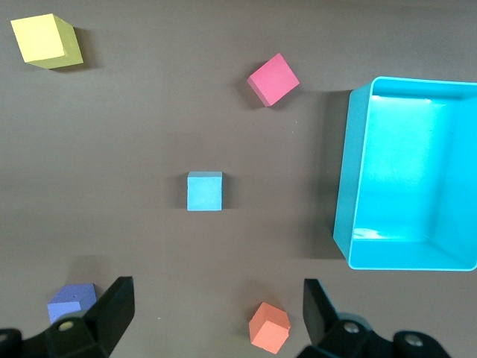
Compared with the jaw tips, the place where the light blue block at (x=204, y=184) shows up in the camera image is higher.
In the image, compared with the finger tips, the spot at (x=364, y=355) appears lower.
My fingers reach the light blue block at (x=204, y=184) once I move 4.7 cm left, 1.3 cm up and 33.8 cm forward.
